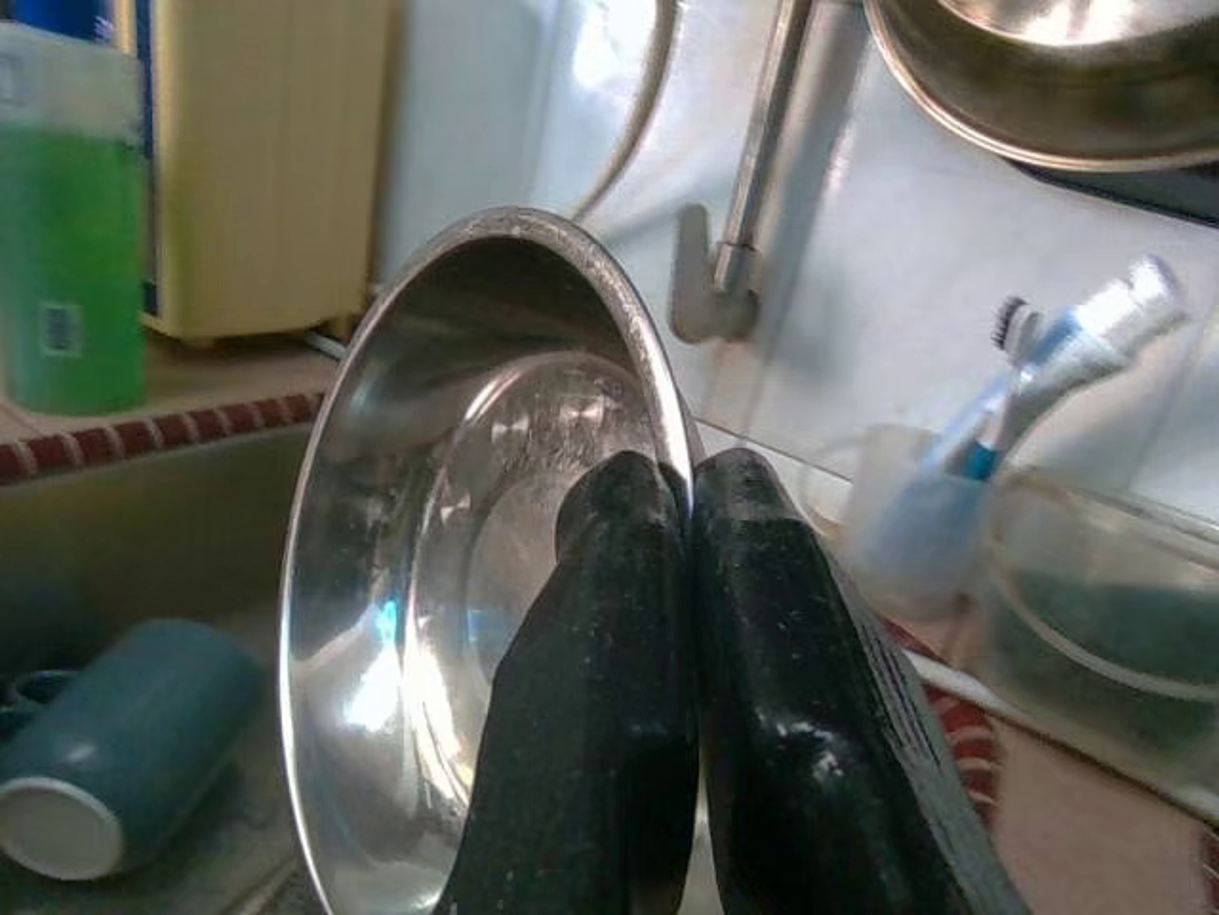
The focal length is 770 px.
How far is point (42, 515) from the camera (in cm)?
35.5
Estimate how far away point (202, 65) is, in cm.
41.3
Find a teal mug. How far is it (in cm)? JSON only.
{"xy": [115, 765], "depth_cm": 31.9}
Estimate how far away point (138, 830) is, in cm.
31.8
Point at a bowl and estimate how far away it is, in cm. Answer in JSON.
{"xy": [440, 555], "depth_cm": 20.5}
